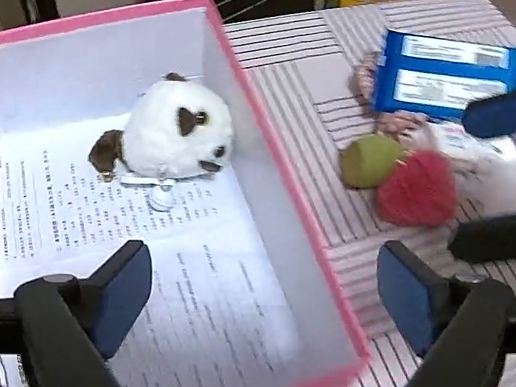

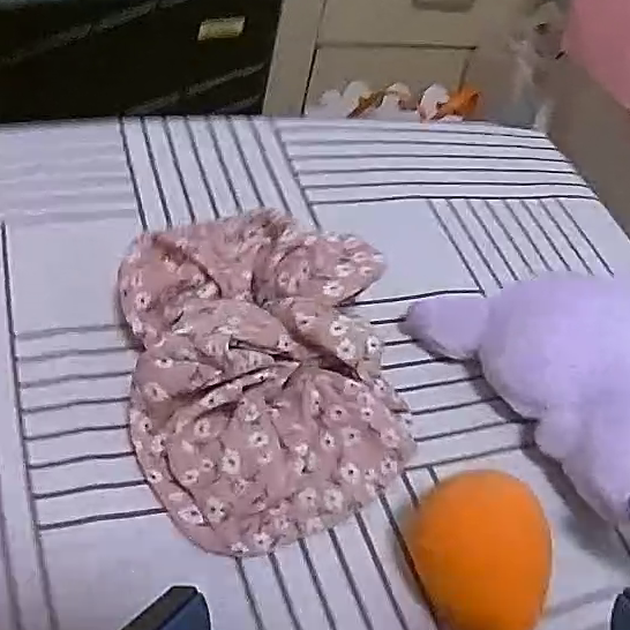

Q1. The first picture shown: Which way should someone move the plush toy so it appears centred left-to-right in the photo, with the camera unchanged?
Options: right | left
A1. right

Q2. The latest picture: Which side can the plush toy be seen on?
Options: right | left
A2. right

